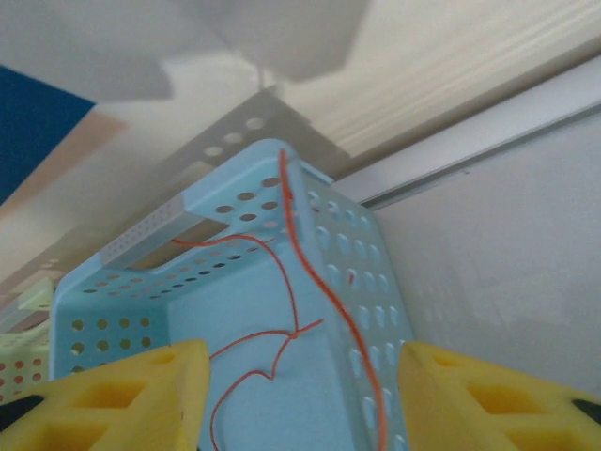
**Question:** Find the real distance, not the image one, between the spot at pixel 137,127 and the blue basket @ 366,291.
**Answer:** 12.1 centimeters

**Question:** Estimate how far from the lens the blue basket @ 366,291 is.
**Answer:** 14.8 centimeters

**Question:** Give the depth of the spot at pixel 479,189 relative to the camera.
**Answer:** 17.2 centimeters

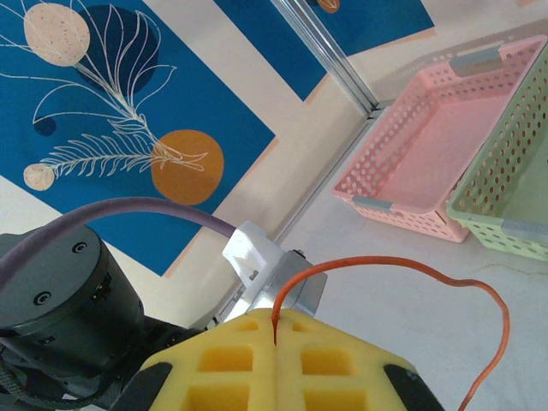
**Question:** Find the real distance, not the image one, between the spot at pixel 271,271 and the spot at pixel 128,48.
**Answer:** 65.4 centimeters

**Question:** Estimate how far from the lens the spot at pixel 288,217 is.
**Answer:** 83.0 centimeters

**Question:** Give the depth of the spot at pixel 128,48 relative to the camera.
**Answer:** 63.9 centimeters

